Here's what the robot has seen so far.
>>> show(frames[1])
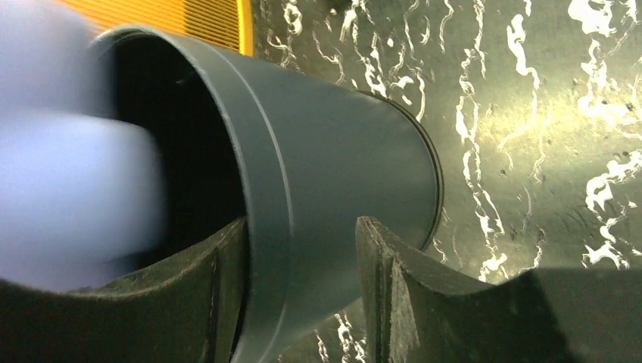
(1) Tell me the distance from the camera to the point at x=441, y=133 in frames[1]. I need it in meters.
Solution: 0.337 m
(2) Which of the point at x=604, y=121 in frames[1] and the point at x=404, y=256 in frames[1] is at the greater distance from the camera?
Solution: The point at x=604, y=121 in frames[1]
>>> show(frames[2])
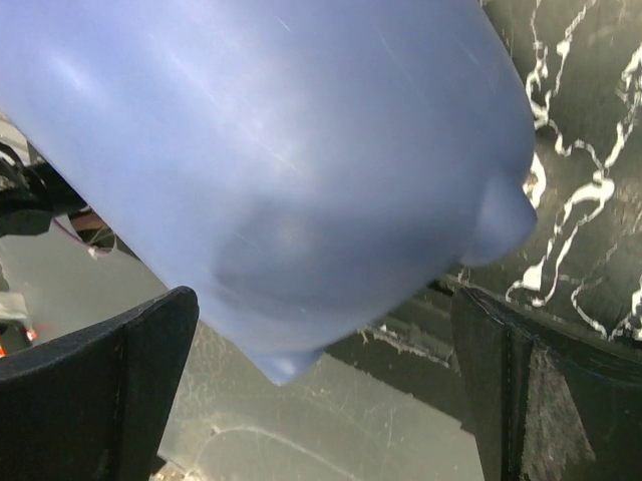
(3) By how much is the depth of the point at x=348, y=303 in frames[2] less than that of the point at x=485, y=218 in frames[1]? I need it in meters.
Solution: 0.160 m
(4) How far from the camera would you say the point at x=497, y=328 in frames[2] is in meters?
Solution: 0.104 m
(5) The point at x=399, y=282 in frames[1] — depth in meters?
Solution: 0.078 m
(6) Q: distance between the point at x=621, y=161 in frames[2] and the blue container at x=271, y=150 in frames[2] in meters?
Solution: 0.236 m
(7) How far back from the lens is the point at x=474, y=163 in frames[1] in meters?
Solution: 0.322 m
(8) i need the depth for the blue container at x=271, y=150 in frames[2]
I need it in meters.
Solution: 0.138 m
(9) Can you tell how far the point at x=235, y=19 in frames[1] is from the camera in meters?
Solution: 0.456 m
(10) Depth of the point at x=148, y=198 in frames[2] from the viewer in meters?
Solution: 0.157 m
